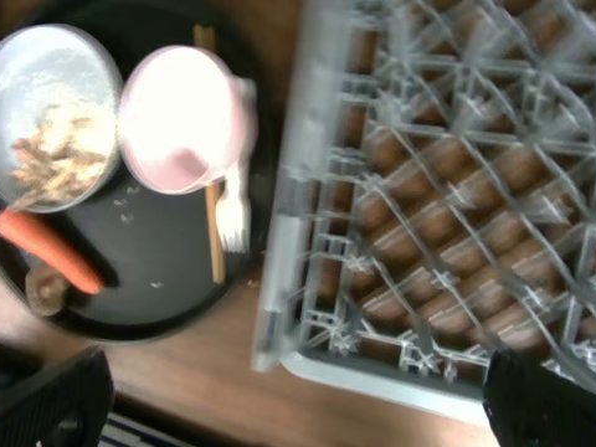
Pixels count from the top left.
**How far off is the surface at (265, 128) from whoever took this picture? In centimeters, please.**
The camera is 36.6 centimeters from the surface at (265, 128).

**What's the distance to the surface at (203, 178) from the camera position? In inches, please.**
Its depth is about 13.9 inches.

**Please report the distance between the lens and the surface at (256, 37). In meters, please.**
It's about 0.377 meters away.

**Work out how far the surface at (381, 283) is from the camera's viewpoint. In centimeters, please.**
35.2 centimeters, roughly.

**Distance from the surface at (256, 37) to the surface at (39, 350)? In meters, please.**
I get 0.422 meters.

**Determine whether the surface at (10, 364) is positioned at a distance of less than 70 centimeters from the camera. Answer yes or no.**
yes

